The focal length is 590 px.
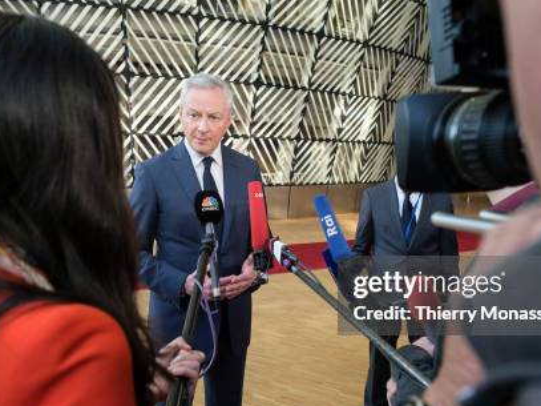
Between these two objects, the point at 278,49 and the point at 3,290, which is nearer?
the point at 3,290

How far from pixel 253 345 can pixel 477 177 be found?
16.4 feet

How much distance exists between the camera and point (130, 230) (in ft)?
3.63

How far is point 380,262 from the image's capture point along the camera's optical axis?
3.52 meters

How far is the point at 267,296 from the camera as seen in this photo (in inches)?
290

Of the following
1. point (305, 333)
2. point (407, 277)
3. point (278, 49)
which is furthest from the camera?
point (278, 49)

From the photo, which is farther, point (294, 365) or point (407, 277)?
point (294, 365)

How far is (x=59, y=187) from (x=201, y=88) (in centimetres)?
221

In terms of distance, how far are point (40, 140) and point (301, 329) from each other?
531cm

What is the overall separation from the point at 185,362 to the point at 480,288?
1.06m

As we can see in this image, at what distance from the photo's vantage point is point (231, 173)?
306 cm

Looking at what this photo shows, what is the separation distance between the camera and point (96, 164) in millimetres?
1019

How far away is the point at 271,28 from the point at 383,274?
516 inches

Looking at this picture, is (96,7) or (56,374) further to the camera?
(96,7)

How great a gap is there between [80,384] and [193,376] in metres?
0.59

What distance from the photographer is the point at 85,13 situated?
13.3 meters

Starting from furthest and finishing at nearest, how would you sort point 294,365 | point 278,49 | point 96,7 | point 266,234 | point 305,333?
1. point 278,49
2. point 96,7
3. point 305,333
4. point 294,365
5. point 266,234

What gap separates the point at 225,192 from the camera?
300 cm

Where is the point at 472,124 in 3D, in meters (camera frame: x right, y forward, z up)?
(0.22, 0.64, 0.09)

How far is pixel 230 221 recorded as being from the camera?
115 inches

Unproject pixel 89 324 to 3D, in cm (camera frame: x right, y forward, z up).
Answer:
(-27, 87, -18)

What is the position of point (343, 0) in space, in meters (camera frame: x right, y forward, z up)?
(2.07, 16.65, 5.72)

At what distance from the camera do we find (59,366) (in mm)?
827
